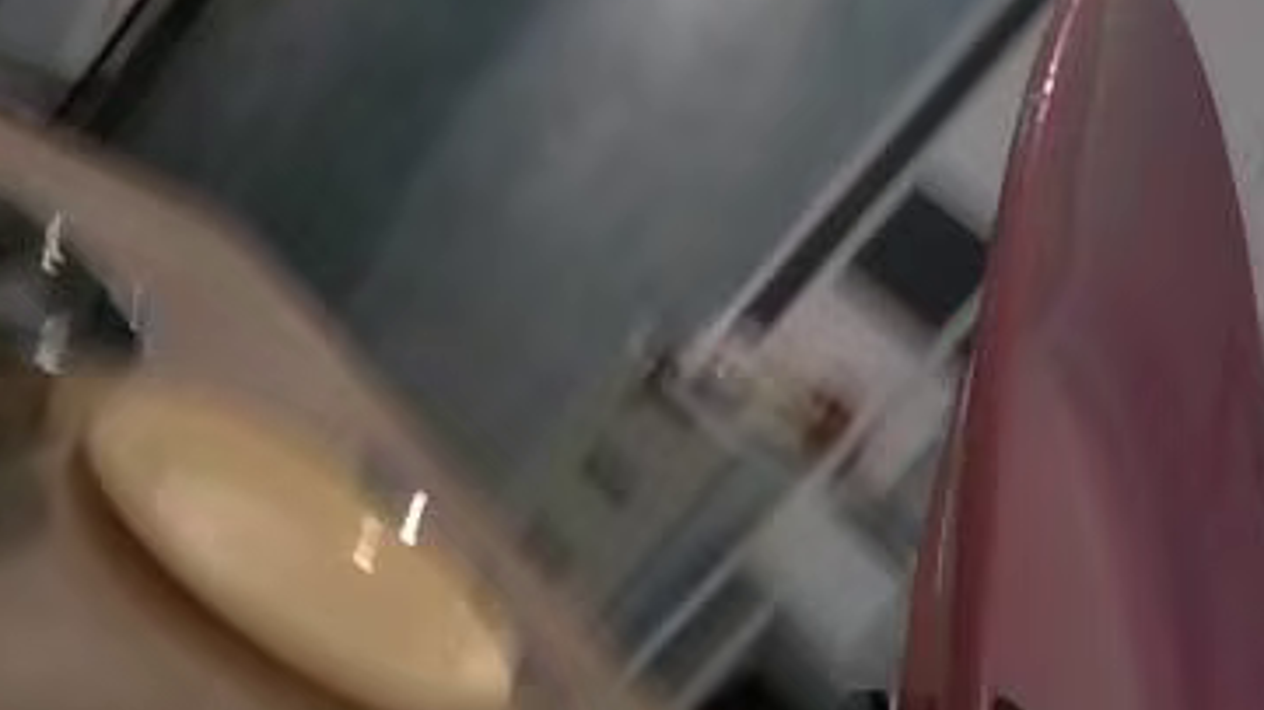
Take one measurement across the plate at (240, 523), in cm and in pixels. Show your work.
Actual size: about 20.4 cm
Edge pixels: (84, 445), (513, 659)
Size in the image = sqrt((513 - 84)^2 + (659 - 445)^2) = 479 px
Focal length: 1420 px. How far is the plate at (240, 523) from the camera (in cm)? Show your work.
Distance = focal length * actual size / size in the image = 1420 * 20.4 / 479 = 60.5 cm
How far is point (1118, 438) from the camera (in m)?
0.17
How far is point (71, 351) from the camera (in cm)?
50.2
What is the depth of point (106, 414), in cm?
54.9
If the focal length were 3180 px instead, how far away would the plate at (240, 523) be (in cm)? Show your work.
Distance = focal length * actual size / size in the image = 3180 * 20.4 / 479 = 135.4 cm
